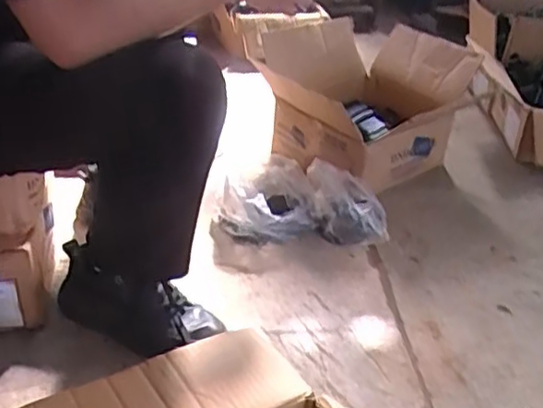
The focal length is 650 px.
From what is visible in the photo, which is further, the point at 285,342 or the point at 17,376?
the point at 285,342

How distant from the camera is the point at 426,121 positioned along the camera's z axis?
133.8cm

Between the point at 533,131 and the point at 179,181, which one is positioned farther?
the point at 533,131

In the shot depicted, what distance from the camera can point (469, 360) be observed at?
0.978 meters

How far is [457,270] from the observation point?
1163mm

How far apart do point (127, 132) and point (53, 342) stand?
1.336 feet

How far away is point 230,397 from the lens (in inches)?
28.50

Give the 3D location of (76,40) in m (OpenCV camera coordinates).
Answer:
(-0.212, -0.179, 0.726)

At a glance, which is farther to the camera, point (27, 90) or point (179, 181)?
point (179, 181)

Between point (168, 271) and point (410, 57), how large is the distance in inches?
35.05

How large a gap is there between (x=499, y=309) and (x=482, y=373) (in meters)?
0.156

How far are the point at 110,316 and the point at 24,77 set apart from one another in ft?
1.332

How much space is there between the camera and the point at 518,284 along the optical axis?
1.135m

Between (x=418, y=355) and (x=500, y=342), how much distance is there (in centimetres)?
13.9

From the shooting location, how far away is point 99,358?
94.4 centimetres

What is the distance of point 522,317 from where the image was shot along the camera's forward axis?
3.489 ft

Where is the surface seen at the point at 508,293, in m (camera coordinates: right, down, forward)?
(0.411, 0.154, 1.113)

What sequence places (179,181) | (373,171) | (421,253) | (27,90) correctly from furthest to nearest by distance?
(373,171), (421,253), (179,181), (27,90)

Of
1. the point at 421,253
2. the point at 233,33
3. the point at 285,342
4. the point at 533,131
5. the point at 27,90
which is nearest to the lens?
the point at 27,90

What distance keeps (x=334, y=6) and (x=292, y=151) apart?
1.310 m

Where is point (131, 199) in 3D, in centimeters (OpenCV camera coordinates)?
(-17.7, -0.5, 83.5)

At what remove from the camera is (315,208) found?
1.227m

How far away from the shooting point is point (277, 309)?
42.04 inches
